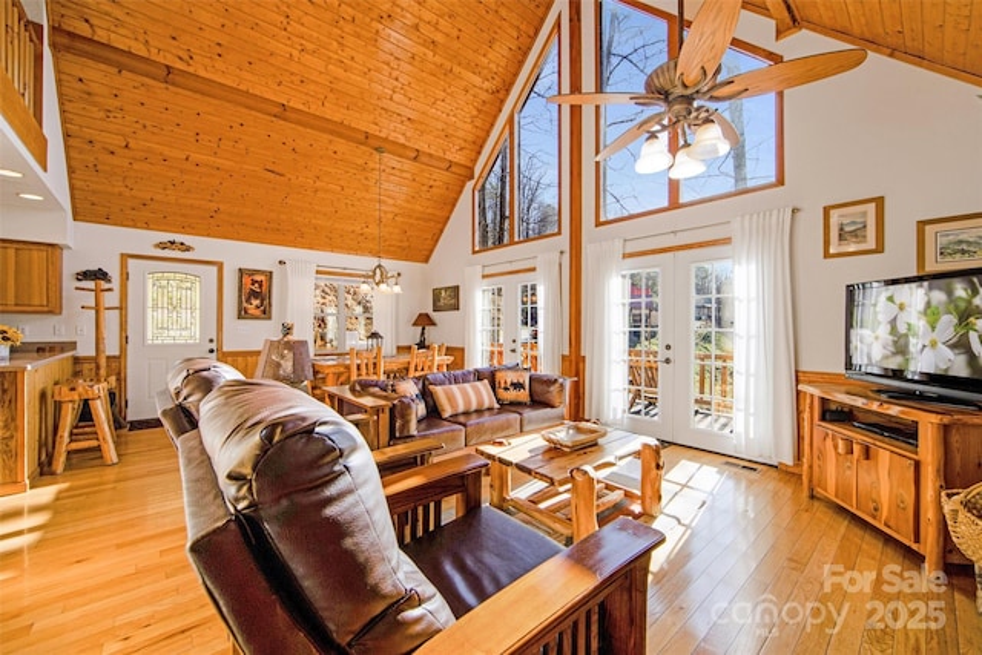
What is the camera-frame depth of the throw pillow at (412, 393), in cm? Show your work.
Edge pixels: (397, 379), (426, 416)
True size parallel to the image plane ~ 36.7 cm
Size in the image = sqrt((426 - 397)**2 + (416 - 379)**2) = 47 px
Focal length ~ 410 px
Distance = focal length * true size / size in the image = 410 * 36.7 / 47 = 320.1 cm
